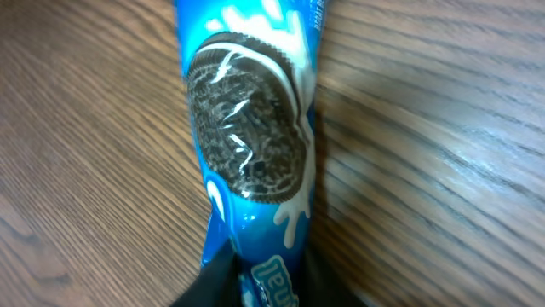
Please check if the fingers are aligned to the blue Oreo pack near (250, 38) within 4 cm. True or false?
False.
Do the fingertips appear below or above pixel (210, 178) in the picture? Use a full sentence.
The fingertips appear below pixel (210, 178) in the picture.
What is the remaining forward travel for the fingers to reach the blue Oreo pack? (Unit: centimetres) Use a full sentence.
In the gripper's forward direction, the gap from the tips to the blue Oreo pack measures 0.8 cm.
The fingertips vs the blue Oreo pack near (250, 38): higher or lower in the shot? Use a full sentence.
In the shot, the fingertips appear lower than the blue Oreo pack near (250, 38).
